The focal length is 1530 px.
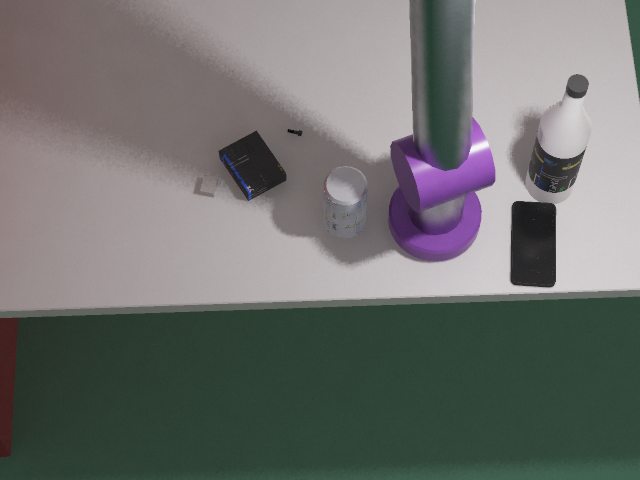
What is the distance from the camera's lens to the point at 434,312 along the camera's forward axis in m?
3.066

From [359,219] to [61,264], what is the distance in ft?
1.526

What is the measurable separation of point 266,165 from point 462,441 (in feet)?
2.704

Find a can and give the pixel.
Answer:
(345,202)

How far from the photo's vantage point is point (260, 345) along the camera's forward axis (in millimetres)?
3035

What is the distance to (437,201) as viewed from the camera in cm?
219.5

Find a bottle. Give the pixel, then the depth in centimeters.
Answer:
(560, 145), 223.7 centimeters

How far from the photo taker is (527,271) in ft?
7.695

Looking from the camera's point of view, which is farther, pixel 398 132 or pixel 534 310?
pixel 534 310

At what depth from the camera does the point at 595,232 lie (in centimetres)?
238.3

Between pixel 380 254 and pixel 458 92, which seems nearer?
pixel 458 92

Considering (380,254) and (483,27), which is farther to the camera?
(483,27)

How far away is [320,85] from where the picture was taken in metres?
2.499

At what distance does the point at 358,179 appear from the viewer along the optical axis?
2286 mm

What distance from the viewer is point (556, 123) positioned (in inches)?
87.38

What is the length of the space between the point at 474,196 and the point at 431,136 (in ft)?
0.934

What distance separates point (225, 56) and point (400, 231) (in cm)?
44.0

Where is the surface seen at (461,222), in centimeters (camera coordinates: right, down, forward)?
(21.8, -2.7, 235.2)

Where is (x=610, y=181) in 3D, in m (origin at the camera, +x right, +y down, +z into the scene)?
(0.460, -0.093, 2.422)
